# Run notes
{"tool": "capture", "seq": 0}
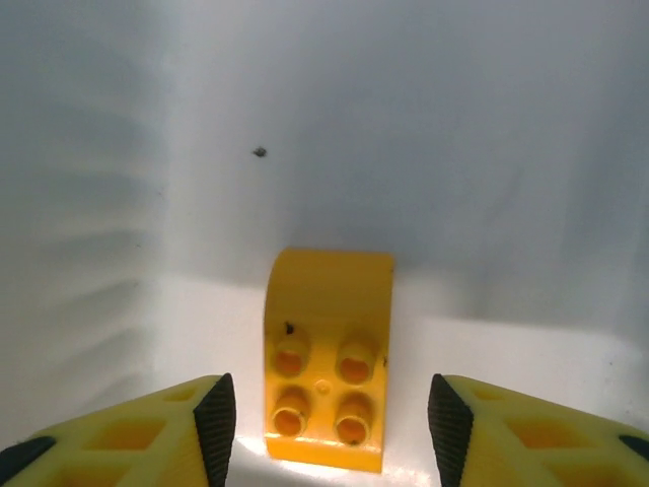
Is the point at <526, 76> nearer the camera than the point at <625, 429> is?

No.

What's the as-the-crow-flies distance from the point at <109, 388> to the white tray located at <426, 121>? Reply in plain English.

From the point at <109, 388> to the white tray located at <426, 121> it is 117 mm.

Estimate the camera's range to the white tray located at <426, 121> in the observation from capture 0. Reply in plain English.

The range from the camera to the white tray located at <426, 121> in the observation from capture 0 is 103 mm.

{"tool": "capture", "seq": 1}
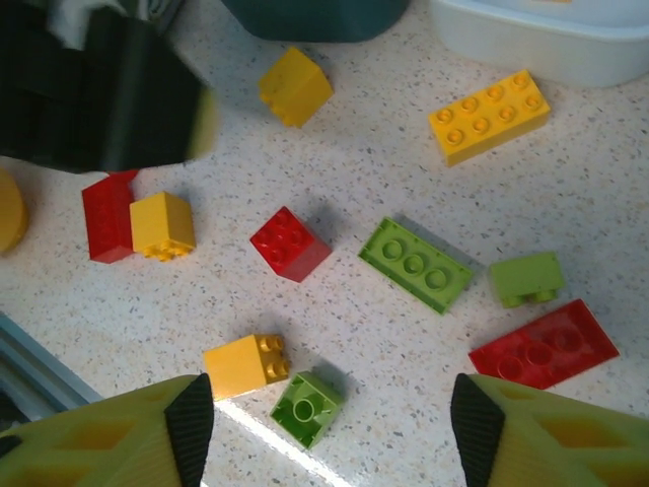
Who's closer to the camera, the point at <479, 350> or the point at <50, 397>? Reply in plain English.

Weighing the point at <479, 350> against the point at <50, 397> for camera distance, the nearer is the point at <479, 350>.

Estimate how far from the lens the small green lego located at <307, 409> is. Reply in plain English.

Seen from the camera, the small green lego located at <307, 409> lies at a depth of 238 mm.

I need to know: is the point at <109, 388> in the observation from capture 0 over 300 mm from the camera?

No.

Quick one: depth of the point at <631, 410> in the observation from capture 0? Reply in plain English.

The point at <631, 410> in the observation from capture 0 lies at roughly 108 mm from the camera.

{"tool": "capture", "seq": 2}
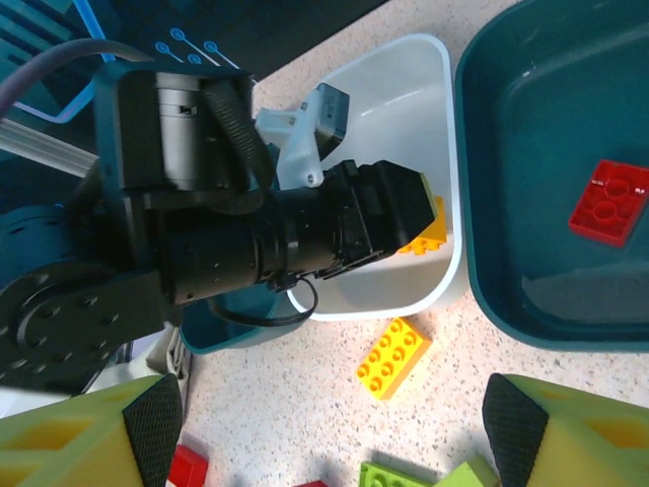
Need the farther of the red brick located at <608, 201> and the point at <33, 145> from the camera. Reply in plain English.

Of the pair the red brick located at <608, 201> and the point at <33, 145>, the one farther out is the point at <33, 145>.

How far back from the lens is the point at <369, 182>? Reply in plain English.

By my estimate, the point at <369, 182> is 253 mm from the camera.

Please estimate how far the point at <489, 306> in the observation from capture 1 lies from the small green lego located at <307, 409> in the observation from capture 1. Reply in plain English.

The point at <489, 306> in the observation from capture 1 and the small green lego located at <307, 409> in the observation from capture 1 are 124 mm apart.

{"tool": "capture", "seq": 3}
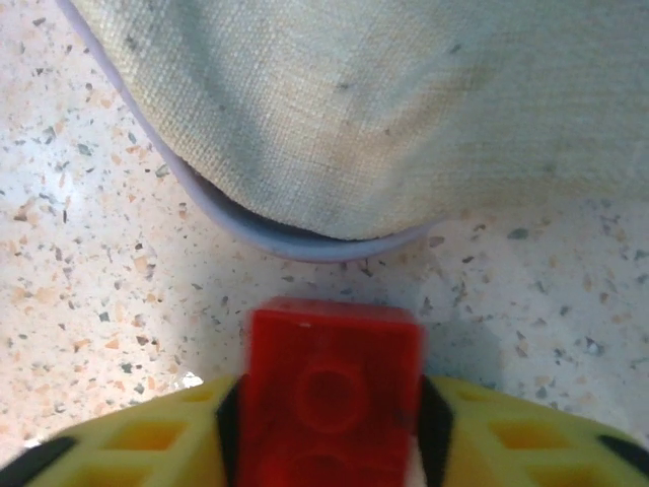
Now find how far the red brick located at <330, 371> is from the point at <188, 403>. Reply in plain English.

From the point at <188, 403> to the red brick located at <330, 371> it is 27 mm.

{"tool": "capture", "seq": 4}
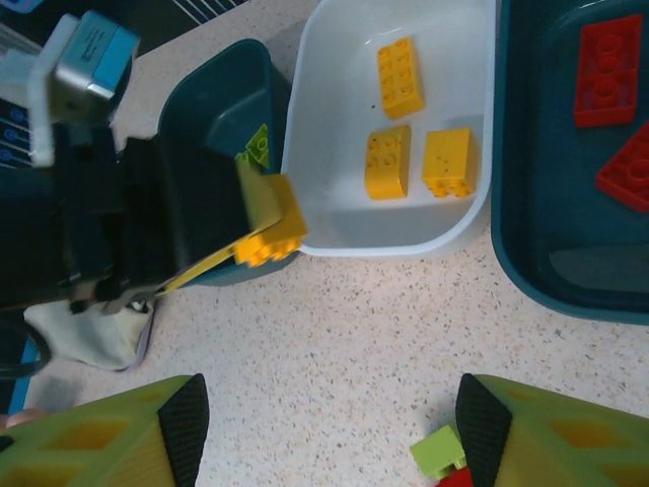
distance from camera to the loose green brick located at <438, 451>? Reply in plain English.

The loose green brick located at <438, 451> has a depth from the camera of 242 mm.

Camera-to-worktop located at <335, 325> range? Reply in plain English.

By my estimate, the worktop located at <335, 325> is 340 mm from the camera.

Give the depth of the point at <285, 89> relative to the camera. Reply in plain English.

The distance between the lens and the point at <285, 89> is 397 mm.

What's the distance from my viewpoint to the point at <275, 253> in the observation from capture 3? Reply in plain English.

Seen from the camera, the point at <275, 253> in the observation from capture 3 lies at a depth of 82 mm.

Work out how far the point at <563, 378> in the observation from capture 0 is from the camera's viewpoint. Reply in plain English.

Relative to the camera, the point at <563, 378> in the observation from capture 0 sits at a depth of 109 mm.

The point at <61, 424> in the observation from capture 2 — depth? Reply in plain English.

The point at <61, 424> in the observation from capture 2 lies at roughly 70 mm from the camera.

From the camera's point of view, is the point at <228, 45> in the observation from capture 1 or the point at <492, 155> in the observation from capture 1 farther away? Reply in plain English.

Looking at the point at <492, 155> in the observation from capture 1 and the point at <228, 45> in the observation from capture 1, the one further back is the point at <228, 45> in the observation from capture 1.

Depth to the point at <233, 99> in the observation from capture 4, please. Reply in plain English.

From where the picture was taken, the point at <233, 99> in the observation from capture 4 is about 471 mm away.

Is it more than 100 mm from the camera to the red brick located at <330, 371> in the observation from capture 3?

No.

